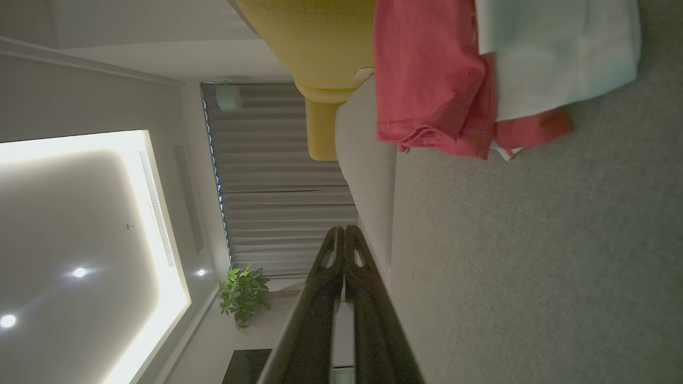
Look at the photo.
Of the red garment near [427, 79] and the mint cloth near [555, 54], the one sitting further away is the red garment.
